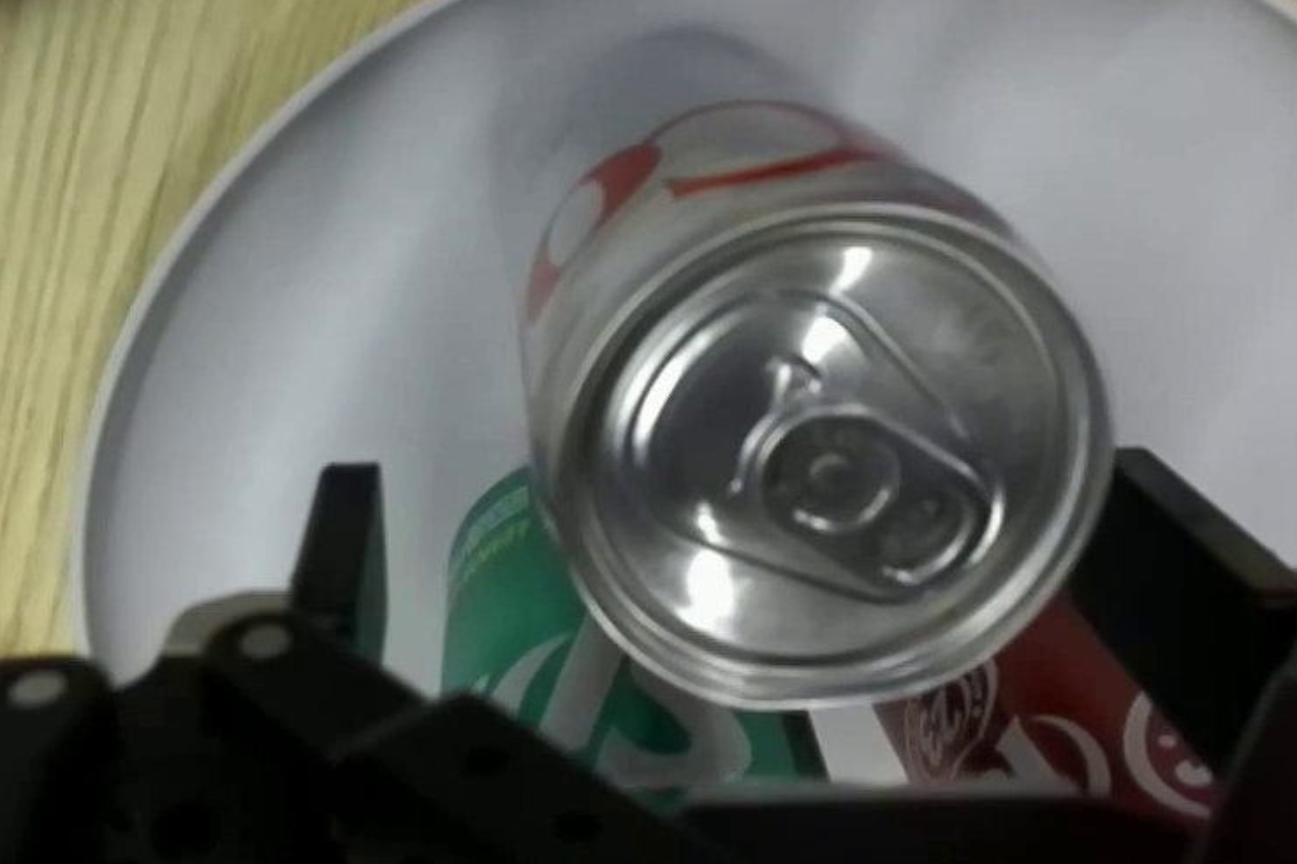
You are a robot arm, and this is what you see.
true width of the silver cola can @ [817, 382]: 0.052 meters
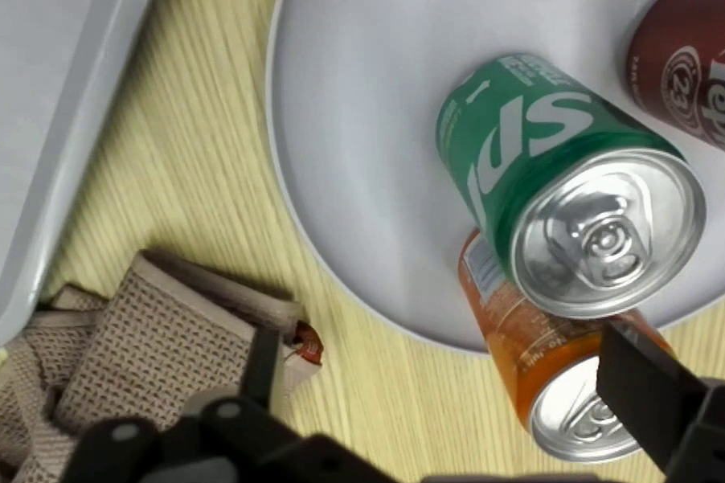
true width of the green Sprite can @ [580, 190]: 0.052 meters
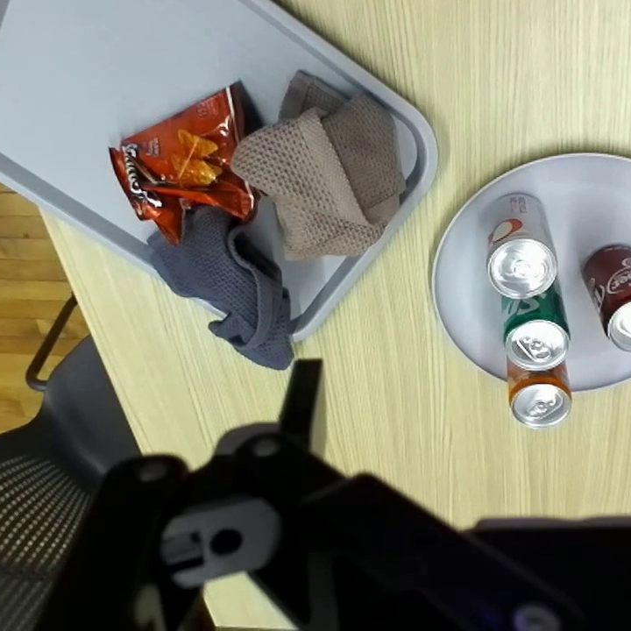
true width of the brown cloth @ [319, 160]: 0.127 meters
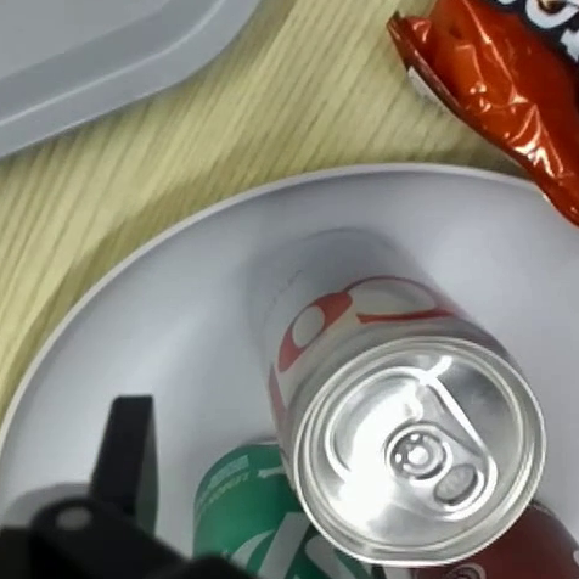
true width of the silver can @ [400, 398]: 0.052 meters
